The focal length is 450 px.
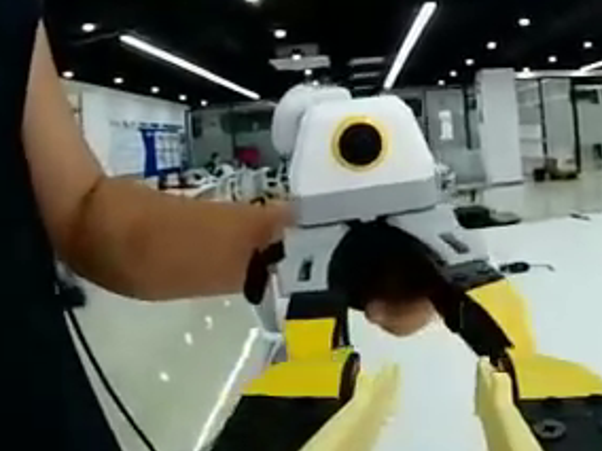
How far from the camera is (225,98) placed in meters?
6.318

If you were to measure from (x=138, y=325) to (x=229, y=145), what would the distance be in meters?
3.698

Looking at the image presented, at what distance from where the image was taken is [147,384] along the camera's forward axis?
2.640m

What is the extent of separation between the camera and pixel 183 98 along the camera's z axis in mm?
6673

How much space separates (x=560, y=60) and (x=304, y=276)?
18.350 ft

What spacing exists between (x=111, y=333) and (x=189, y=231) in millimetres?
3593

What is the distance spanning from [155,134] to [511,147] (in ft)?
17.231

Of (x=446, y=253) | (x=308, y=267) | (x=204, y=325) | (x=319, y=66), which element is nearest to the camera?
(x=446, y=253)

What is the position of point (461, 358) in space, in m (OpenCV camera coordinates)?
(0.287, 0.261, 0.788)

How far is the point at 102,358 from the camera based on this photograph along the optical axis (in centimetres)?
300.2

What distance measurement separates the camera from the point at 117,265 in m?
0.371

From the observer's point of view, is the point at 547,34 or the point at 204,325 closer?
the point at 204,325

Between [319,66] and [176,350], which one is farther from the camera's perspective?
[319,66]

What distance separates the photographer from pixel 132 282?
375 millimetres

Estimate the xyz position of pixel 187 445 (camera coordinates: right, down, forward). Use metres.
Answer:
(-0.630, 1.090, 2.010)

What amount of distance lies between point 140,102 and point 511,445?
729.9cm

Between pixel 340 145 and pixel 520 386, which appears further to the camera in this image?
pixel 340 145

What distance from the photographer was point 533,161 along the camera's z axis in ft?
16.373

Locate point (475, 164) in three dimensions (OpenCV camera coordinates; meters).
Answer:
(2.157, -0.752, 5.221)

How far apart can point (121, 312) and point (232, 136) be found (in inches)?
138.05

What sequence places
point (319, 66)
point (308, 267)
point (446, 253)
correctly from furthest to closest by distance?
point (319, 66), point (308, 267), point (446, 253)

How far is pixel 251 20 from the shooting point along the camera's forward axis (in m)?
4.600

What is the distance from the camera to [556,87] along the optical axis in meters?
4.591
